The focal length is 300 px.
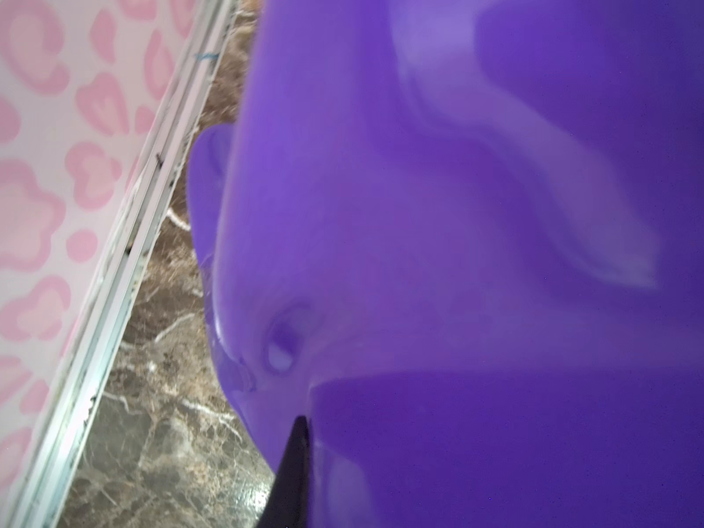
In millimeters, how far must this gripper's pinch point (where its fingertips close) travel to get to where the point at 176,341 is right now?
212

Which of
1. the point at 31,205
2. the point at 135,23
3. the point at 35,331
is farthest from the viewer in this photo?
the point at 135,23

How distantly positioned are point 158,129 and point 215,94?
0.10 metres

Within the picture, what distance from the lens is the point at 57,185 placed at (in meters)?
0.23

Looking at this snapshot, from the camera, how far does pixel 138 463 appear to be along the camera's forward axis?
229mm

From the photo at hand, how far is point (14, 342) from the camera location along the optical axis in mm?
222

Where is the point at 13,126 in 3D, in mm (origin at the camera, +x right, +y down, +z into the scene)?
(-250, -96, 187)

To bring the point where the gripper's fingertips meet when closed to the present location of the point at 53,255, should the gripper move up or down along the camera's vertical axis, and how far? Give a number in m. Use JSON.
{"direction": "up", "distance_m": 0.057}

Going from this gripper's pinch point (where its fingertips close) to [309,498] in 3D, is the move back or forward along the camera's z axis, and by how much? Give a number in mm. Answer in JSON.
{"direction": "back", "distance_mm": 29}

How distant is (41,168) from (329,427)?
0.997ft

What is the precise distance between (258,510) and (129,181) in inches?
13.27

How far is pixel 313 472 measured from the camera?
73mm

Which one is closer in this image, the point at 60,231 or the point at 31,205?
the point at 31,205

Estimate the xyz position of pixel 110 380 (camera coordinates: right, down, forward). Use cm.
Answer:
(-21.4, 9.7, 23.6)

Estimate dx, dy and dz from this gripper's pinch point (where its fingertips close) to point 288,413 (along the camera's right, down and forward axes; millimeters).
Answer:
(-27, 37, 86)

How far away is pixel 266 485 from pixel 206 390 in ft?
0.29

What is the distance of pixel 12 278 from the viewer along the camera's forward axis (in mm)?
210

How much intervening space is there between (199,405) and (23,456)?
0.21 meters

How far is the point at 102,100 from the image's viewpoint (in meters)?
0.25

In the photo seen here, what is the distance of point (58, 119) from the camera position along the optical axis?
0.22 metres

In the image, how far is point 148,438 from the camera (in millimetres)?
233

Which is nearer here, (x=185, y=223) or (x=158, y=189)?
(x=185, y=223)

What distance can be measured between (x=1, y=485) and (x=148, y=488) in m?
0.16

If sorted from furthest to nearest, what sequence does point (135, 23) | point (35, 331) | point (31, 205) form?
point (135, 23), point (35, 331), point (31, 205)

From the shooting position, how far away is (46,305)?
24.4 centimetres

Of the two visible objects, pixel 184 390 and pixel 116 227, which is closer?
pixel 184 390

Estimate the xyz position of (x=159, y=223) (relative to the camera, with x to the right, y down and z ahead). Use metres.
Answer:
(-0.189, -0.037, 0.267)
